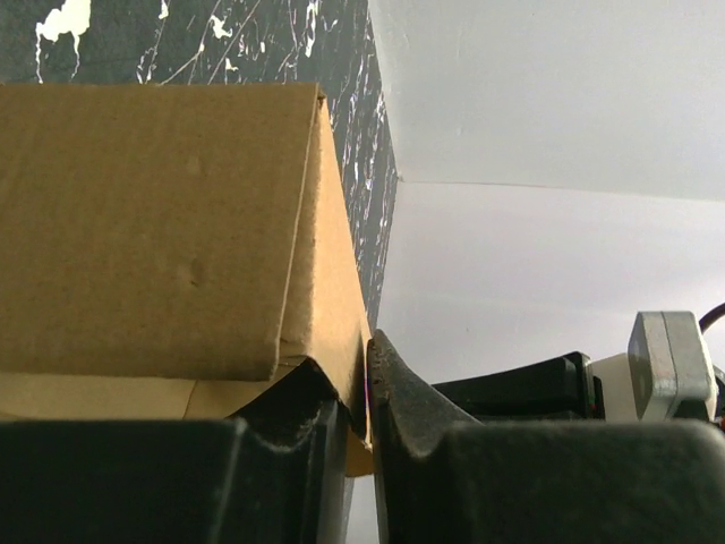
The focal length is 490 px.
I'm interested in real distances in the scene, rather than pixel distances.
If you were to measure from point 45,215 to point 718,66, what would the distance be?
775 millimetres

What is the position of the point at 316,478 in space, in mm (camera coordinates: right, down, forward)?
(-6, 29, 68)

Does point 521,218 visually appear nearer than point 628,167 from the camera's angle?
No

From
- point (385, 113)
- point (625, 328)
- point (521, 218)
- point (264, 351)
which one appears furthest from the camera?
point (521, 218)

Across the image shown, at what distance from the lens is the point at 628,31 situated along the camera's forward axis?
1.915ft

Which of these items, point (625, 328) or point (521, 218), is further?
point (521, 218)

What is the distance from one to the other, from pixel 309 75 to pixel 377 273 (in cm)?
44.6

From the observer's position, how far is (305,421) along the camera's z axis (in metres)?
0.078

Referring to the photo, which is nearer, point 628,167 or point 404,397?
point 404,397

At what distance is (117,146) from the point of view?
8.5 centimetres

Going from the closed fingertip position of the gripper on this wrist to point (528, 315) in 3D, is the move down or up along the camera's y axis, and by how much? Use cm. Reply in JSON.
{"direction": "down", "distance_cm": 5.7}

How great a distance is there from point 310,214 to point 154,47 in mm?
158

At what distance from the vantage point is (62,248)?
0.258ft

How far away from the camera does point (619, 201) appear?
90.3 centimetres

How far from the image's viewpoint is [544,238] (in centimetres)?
89.9

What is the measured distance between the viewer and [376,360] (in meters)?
0.112

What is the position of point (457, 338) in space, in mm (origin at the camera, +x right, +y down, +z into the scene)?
(166, 116, 857)

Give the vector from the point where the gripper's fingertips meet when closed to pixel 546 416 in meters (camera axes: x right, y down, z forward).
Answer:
(0.097, 0.056, 0.103)

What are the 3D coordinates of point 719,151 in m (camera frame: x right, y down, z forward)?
(0.561, -0.189, 0.760)

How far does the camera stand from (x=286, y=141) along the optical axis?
0.281 ft

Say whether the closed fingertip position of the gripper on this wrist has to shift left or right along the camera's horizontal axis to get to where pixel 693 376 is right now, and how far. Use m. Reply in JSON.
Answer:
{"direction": "right", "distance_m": 0.140}

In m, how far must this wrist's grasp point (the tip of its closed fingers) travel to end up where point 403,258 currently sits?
0.778

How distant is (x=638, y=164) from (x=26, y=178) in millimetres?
922

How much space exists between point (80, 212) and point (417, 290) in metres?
0.831

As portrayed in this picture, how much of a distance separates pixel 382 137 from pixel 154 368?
695 mm

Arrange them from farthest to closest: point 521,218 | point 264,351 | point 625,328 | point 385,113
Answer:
point 521,218, point 625,328, point 385,113, point 264,351

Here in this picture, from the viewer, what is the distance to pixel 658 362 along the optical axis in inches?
8.21
